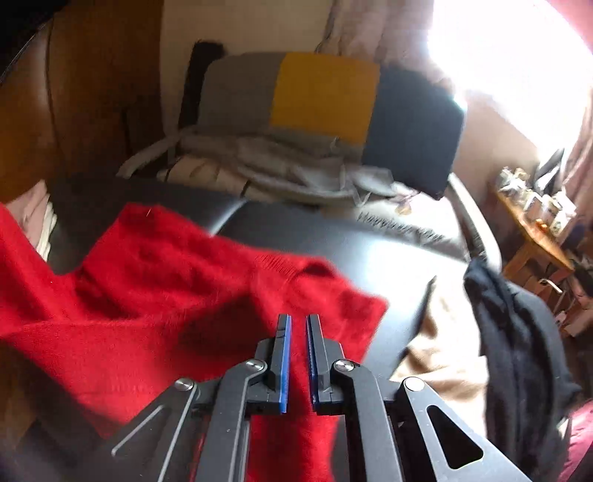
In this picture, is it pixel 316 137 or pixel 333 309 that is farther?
pixel 316 137

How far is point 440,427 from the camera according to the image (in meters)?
0.044

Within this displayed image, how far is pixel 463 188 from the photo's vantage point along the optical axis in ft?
2.301

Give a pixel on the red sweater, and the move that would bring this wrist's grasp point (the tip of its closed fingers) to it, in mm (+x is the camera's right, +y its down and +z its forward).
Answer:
(155,282), offset (-166, -9, 107)

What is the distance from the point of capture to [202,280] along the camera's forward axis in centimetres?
25.1

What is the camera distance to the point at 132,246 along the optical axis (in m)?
0.272

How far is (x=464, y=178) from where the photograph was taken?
2.991 ft

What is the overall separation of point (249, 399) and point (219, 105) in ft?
3.523

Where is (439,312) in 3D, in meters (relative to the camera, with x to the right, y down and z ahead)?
(0.193, 0.070, 0.258)

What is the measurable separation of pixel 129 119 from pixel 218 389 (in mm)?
1492

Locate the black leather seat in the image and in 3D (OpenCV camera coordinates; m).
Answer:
(333, 237), at (0.063, -0.036, 0.377)

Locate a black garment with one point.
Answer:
(518, 334)

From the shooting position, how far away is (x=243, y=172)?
67.4cm

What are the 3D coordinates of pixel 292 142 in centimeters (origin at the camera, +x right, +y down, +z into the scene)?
(-0.9, -40.9, 73.5)

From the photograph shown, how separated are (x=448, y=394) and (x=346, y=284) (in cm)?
19.0

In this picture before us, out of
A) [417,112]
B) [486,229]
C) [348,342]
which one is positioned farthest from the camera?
[417,112]

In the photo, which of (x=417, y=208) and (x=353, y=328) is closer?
(x=353, y=328)

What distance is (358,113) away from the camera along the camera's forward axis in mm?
706

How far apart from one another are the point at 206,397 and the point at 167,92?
152.7 cm

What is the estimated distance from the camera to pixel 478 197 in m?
0.929
